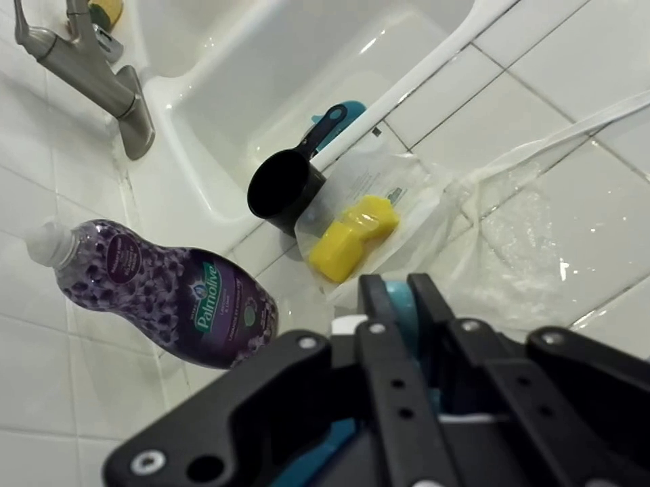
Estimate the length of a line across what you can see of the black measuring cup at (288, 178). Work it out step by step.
Actual size ~ 12.9 cm
Opposite edges: (265, 220), (329, 109)
Size in the image = sqrt((329 - 265)**2 + (220 - 109)**2) = 128 px
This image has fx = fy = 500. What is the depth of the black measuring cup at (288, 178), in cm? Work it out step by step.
Distance = focal length * actual size / size in the image = 500 * 12.9 / 128 = 50.4 cm
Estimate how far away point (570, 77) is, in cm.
42.1
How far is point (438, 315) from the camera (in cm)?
13.9
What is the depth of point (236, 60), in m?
0.836
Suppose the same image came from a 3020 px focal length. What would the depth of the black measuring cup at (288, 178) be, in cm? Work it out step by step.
Distance = focal length * actual size / size in the image = 3020 * 12.9 / 128 = 304.4 cm
